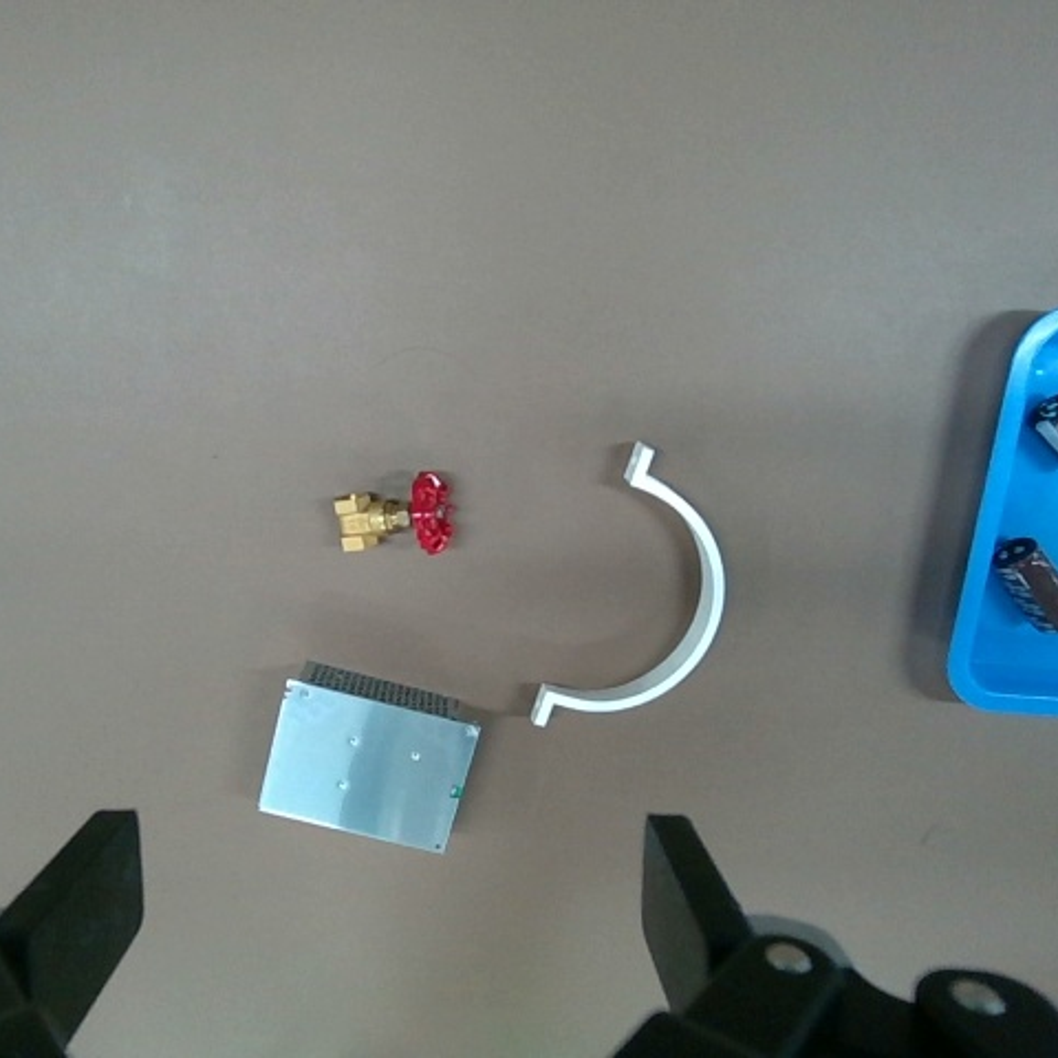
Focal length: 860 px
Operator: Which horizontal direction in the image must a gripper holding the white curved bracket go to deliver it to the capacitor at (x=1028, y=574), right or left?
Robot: right
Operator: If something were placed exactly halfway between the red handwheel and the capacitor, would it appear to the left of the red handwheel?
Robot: no
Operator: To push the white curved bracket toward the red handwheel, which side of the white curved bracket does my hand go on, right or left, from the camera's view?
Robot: right
